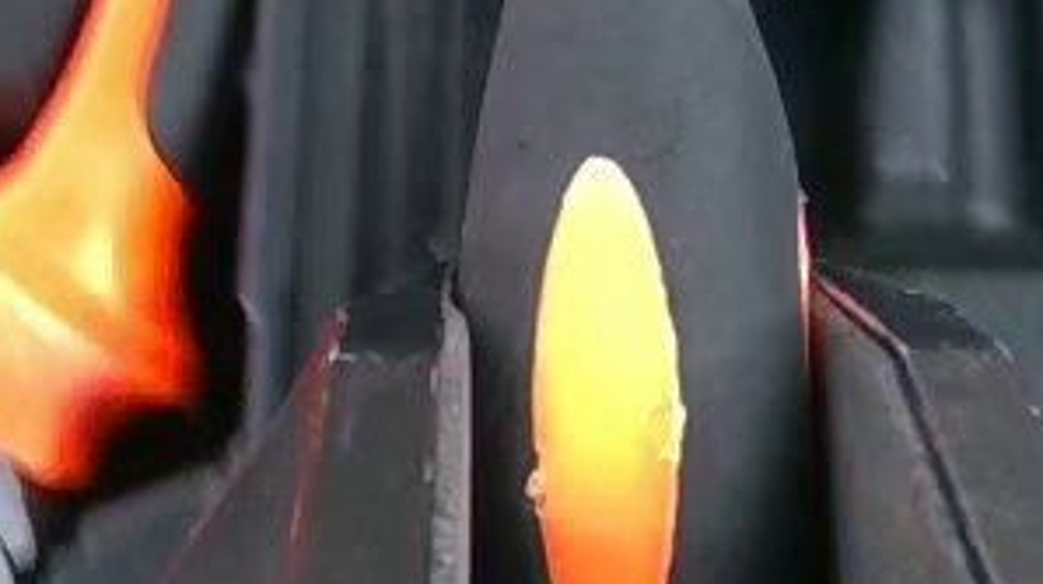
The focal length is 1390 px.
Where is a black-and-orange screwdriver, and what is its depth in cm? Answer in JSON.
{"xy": [631, 449], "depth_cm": 7.6}
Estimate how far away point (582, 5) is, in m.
0.083
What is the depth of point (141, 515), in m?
0.106
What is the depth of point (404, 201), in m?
0.106
